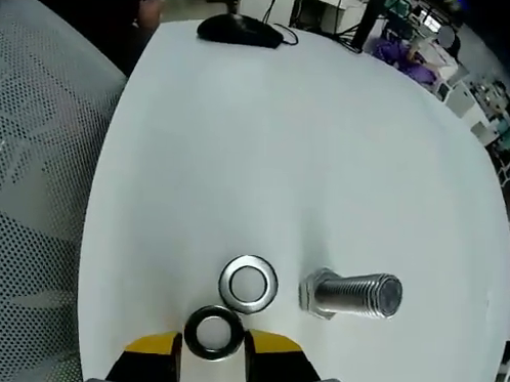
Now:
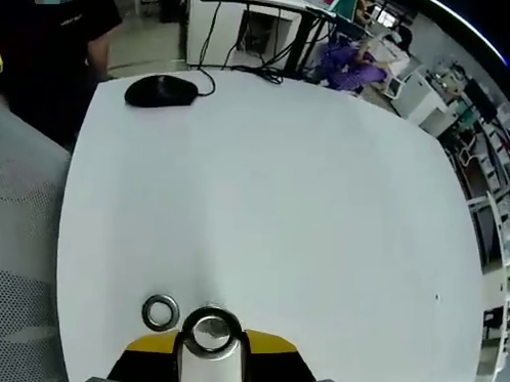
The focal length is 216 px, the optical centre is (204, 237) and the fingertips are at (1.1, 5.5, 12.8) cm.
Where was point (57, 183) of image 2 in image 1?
[105, 108]
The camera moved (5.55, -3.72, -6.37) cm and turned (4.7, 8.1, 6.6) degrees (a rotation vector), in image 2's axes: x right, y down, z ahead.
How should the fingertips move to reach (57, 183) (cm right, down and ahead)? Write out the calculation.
Same point in image 1: (105, 108)
Lens distortion: too large to triangulate
Depth ≈ 23.5 cm
Right of the camera ≈ -19.7 cm
Down from the camera ≈ -7.3 cm
From the fingertips = (right, down, depth) − fingertips = (-19.7, -7.3, 23.5) − (1.1, 5.5, 12.8) = (-20.8, -12.8, 10.7) cm
Between the fingers? no
